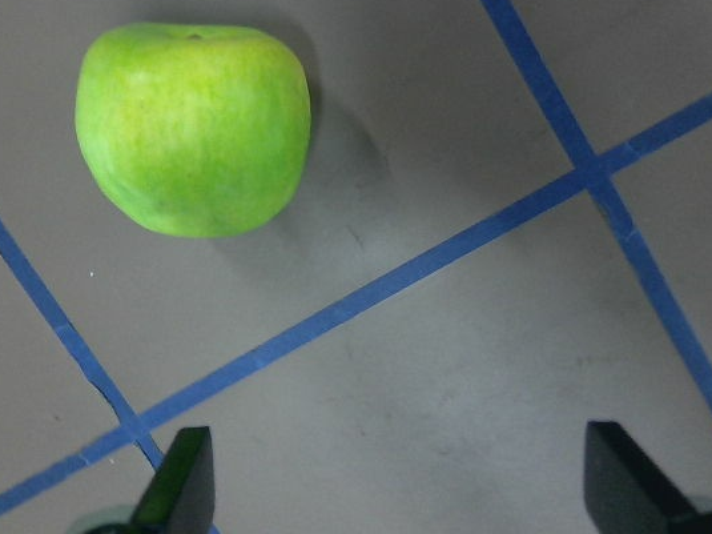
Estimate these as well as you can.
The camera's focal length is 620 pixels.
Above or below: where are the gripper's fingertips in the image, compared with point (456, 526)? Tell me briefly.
The gripper's fingertips appear above point (456, 526) in the image.
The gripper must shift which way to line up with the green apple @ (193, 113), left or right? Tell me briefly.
The green apple @ (193, 113) is positioned to the gripper's left.
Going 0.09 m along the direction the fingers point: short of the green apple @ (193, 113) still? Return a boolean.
False
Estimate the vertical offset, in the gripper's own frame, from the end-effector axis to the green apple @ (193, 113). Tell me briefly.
The gripper should go 0.085 m up.
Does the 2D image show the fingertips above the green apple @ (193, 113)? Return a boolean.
False.
